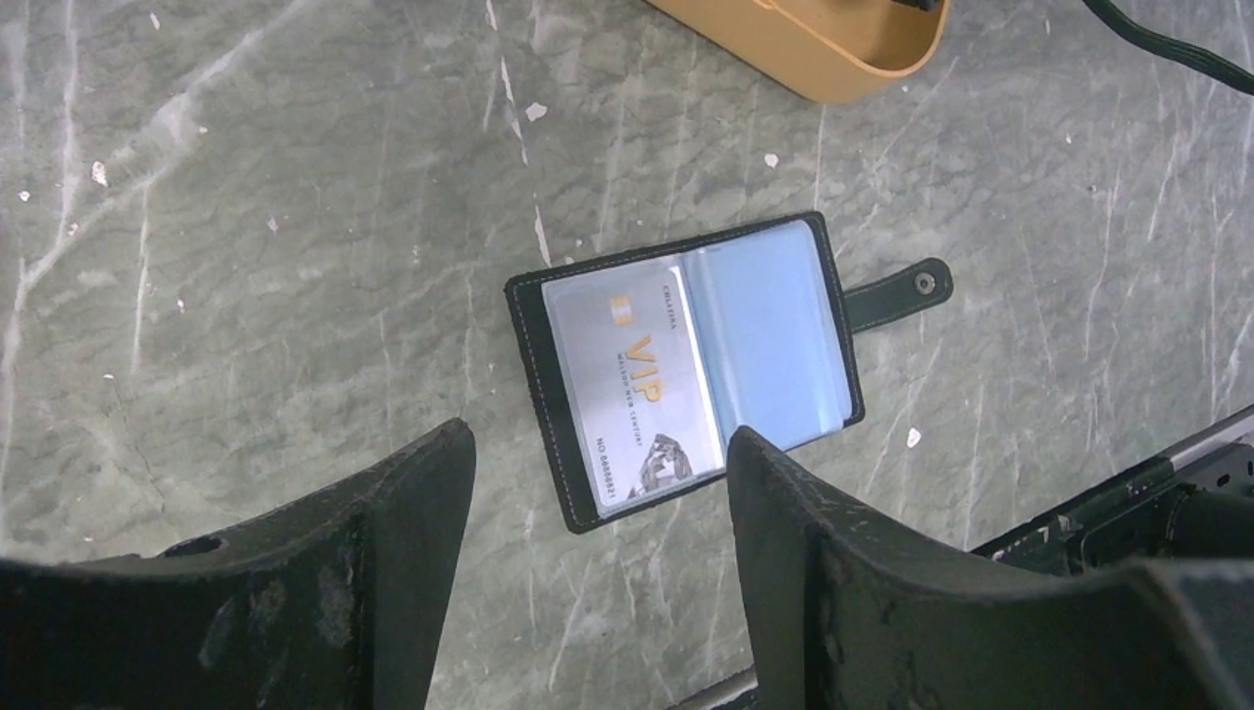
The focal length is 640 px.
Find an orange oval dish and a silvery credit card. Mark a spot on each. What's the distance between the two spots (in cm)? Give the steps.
Orange oval dish: at (833, 48), depth ~ 25.8 cm
Silvery credit card: at (629, 355), depth ~ 25.8 cm
Offset across the image ~ 15.0 cm
Depth offset = 25.8 - 25.8 = 0.0 cm
Straight-line distance = sqrt(offset across the image**2 + depth offset**2) = sqrt(15.0**2 + 0.0**2) = 15.0 cm
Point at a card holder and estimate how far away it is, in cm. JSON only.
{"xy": [685, 336], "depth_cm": 26.7}
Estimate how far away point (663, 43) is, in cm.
27.4
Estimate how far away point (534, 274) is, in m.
0.25
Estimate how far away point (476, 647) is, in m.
0.24
